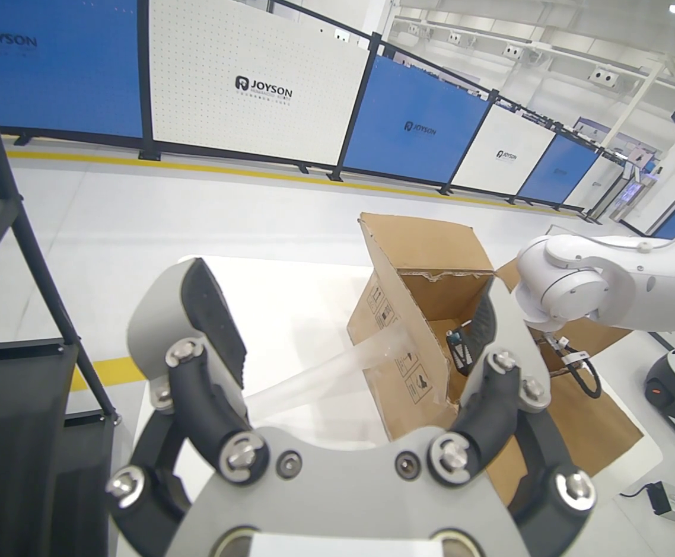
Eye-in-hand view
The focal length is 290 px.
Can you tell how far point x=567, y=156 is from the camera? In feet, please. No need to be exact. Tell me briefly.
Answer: Roughly 11 ft from the viewpoint.
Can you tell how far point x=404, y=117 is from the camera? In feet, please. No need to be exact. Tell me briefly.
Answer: Roughly 8 ft from the viewpoint.
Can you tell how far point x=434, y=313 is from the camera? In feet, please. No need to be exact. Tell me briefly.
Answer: Roughly 2 ft from the viewpoint.
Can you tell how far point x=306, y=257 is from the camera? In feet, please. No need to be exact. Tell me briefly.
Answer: Roughly 6 ft from the viewpoint.
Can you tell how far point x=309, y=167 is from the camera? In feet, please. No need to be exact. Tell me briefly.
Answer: Roughly 8 ft from the viewpoint.
